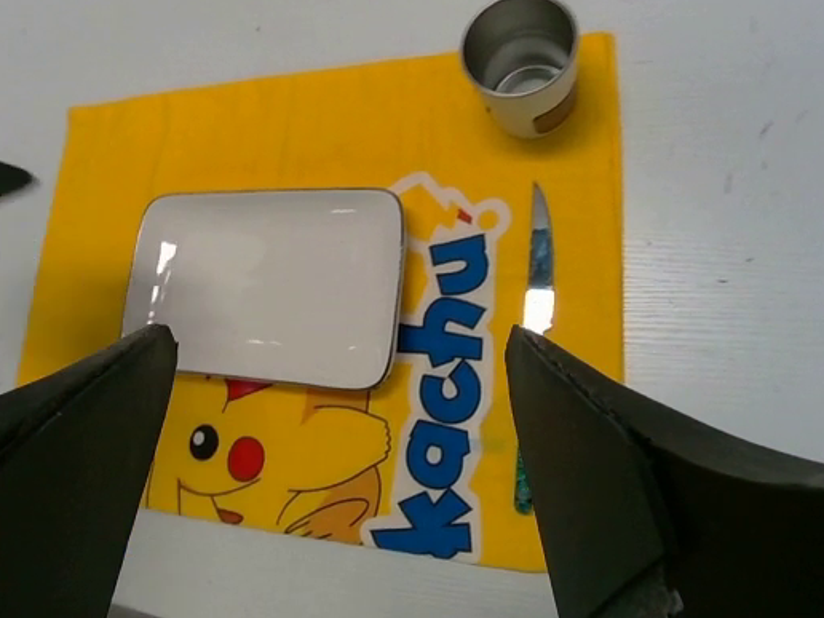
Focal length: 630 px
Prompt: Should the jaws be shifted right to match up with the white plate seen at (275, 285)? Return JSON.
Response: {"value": false}

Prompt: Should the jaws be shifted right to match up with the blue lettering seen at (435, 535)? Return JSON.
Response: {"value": true}

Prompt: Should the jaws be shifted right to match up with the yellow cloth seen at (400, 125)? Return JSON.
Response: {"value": true}

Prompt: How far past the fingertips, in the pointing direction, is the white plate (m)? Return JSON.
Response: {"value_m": 0.23}

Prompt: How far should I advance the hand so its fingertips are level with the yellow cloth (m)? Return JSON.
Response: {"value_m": 0.34}

